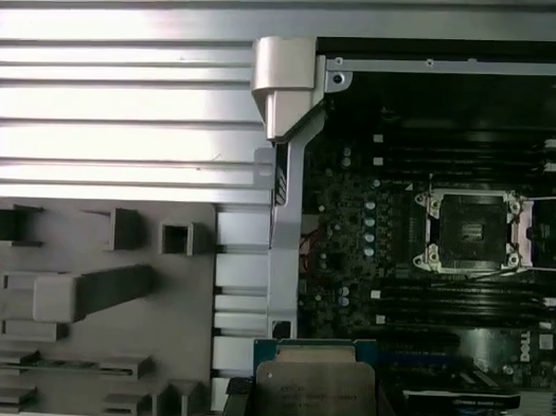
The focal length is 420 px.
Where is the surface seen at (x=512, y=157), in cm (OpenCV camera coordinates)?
(20.7, -4.5, 36.6)

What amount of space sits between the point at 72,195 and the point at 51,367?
0.164 m

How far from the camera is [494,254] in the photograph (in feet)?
1.184

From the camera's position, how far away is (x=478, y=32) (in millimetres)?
403

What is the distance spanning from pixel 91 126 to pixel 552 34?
1.491 feet

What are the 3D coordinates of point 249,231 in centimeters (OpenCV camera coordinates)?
(-2.7, 2.3, 40.4)

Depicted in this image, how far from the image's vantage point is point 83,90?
428mm

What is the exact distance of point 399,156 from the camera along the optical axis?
1.223 ft

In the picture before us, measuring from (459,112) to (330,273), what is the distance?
0.168m

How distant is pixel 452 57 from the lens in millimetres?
230

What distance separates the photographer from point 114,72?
0.427 meters

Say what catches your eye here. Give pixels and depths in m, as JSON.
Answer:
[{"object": "cpu", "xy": [314, 412], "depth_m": 0.144}]

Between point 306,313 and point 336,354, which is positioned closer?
point 336,354

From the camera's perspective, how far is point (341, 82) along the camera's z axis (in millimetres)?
237

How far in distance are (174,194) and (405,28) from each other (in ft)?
0.901

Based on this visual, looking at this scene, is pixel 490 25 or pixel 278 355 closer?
pixel 278 355

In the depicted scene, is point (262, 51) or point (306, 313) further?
point (306, 313)

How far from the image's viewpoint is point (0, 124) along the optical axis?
0.432 meters
